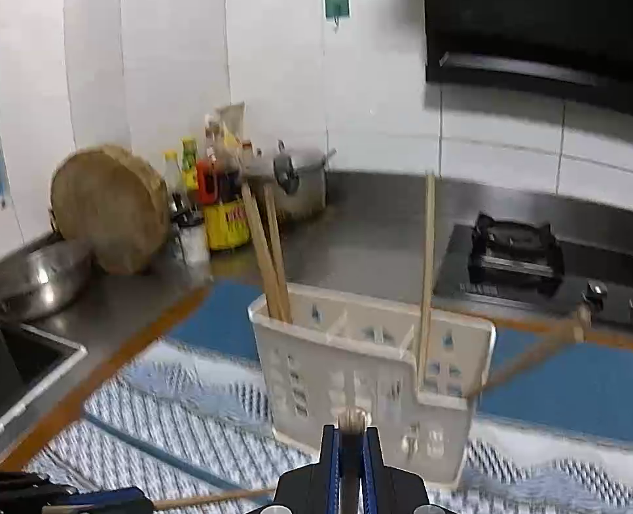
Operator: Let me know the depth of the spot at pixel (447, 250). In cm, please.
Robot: About 86.6 cm.
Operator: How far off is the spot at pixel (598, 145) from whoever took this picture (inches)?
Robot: Its depth is about 33.1 in.
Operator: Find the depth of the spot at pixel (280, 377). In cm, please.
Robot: Estimated at 33.7 cm.
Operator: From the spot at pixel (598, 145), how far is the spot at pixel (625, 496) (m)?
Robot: About 0.911 m.
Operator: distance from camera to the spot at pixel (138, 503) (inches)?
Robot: 7.5 in.
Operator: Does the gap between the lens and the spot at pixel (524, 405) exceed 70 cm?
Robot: nope
